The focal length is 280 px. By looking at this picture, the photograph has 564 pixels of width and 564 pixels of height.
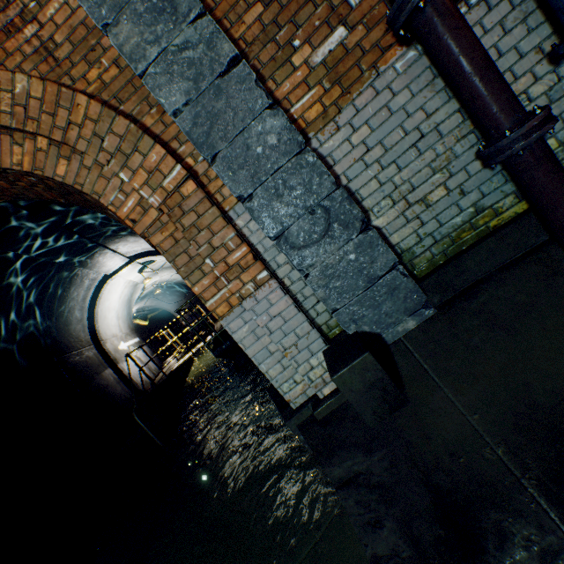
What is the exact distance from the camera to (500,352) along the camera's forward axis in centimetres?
179

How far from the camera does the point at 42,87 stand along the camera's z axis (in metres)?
2.14

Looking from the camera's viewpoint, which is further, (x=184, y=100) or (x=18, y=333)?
(x=18, y=333)

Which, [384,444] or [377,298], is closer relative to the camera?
[384,444]

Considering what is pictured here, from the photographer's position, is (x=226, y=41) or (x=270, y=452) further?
(x=270, y=452)

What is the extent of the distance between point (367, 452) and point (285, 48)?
9.71 ft

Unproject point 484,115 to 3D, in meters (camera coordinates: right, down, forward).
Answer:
(1.23, -1.01, 1.71)

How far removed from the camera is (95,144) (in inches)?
86.8

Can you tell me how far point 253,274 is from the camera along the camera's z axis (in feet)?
7.71

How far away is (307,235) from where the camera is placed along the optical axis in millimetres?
2199

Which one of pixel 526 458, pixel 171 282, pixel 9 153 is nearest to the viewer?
pixel 526 458

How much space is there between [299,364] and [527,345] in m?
1.57

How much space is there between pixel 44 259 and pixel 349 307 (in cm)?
683

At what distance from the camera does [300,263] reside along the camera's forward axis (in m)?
2.24

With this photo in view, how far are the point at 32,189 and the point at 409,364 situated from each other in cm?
378

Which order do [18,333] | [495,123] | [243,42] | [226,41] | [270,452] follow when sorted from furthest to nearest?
[18,333]
[270,452]
[243,42]
[226,41]
[495,123]

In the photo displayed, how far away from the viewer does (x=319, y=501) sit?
213 centimetres

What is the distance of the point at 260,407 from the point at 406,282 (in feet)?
10.3

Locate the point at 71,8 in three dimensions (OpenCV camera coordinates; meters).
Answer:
(-1.64, -2.14, 2.21)

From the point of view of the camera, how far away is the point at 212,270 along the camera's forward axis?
2504mm

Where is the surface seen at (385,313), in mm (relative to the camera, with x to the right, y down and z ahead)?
(830, 251, 2262)

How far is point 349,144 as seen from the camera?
2217 millimetres

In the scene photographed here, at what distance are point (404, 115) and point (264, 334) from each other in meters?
2.08
